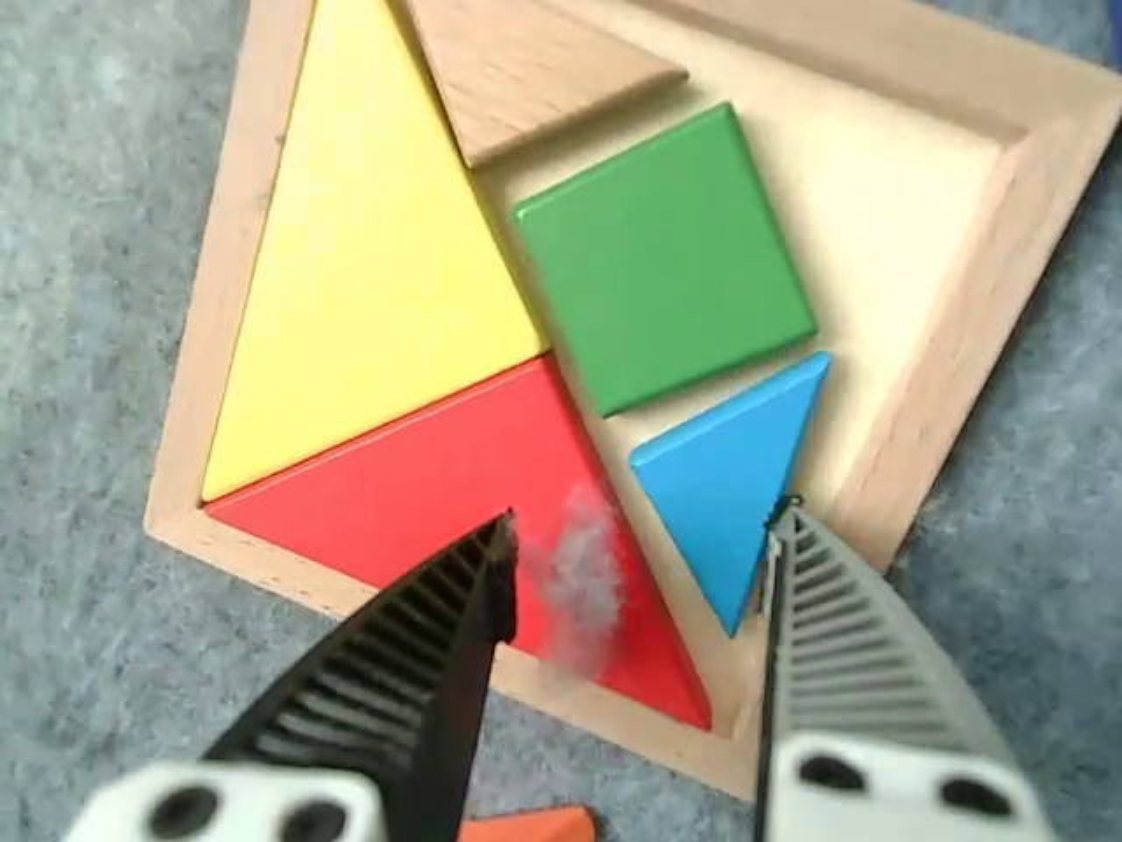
**Question:** In the wrist camera image, does the yellow triangle located at x=383, y=306 need to be moved right or left to be at the blue triangle located at x=714, y=474?
A) right
B) left
**Answer:** A

**Question:** I need to know whether the green square located at x=672, y=285 is narrow enough for fingers that open to 2 cm. Is it?
A) No
B) Yes
**Answer:** A

**Question:** If you use the yellow triangle located at x=383, y=306 as a reference, is the green square located at x=672, y=285 on the left or the right in the photo?
A) left
B) right
**Answer:** B

**Question:** With the blue triangle located at x=714, y=474 as the fixed target, is the yellow triangle located at x=383, y=306 moved down or up in the image?
A) up
B) down
**Answer:** B

**Question:** Should the green square located at x=672, y=285 go down or up in the frame in order to reach the blue triangle located at x=714, y=474?
A) up
B) down
**Answer:** B

